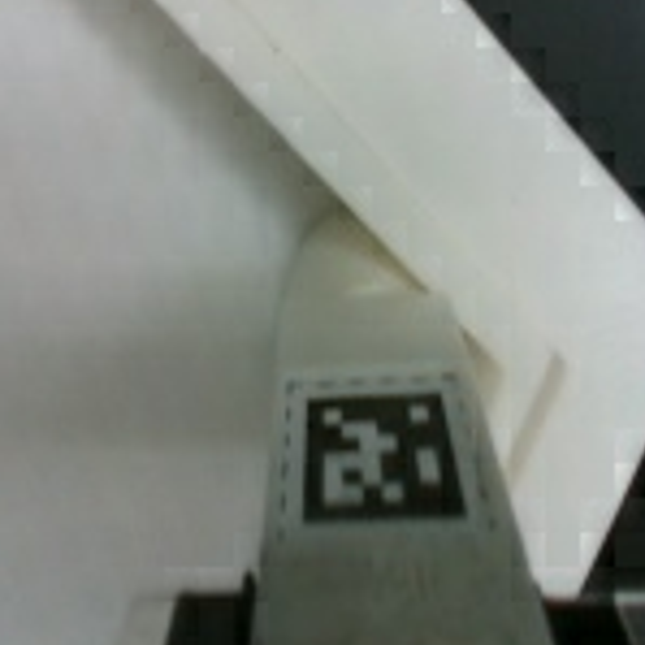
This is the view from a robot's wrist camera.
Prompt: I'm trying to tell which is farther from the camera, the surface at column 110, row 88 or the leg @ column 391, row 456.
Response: The farther one is the surface at column 110, row 88.

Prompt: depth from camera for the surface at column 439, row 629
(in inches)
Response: Around 2.6 inches.

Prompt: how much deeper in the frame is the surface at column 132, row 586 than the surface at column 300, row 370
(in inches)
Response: Roughly 2.7 inches farther from the camera.

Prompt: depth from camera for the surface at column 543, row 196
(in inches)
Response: Looks like 4.8 inches.

